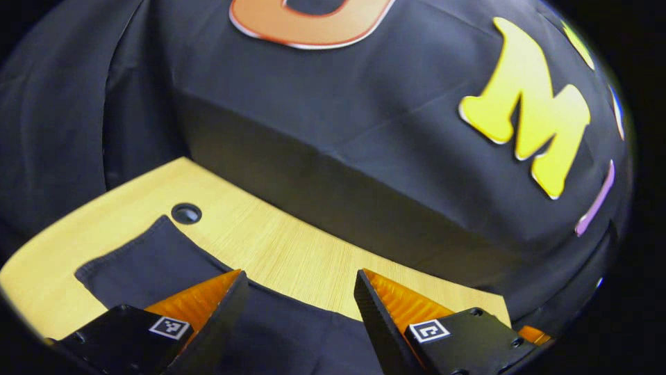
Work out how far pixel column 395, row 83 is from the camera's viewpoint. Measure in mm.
289mm
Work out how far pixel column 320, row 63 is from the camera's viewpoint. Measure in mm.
289mm
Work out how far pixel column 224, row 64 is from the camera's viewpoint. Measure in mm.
293mm
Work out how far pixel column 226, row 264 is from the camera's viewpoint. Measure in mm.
278mm
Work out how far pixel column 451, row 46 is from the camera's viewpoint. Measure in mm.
248mm
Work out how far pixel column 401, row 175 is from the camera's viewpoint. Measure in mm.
346mm
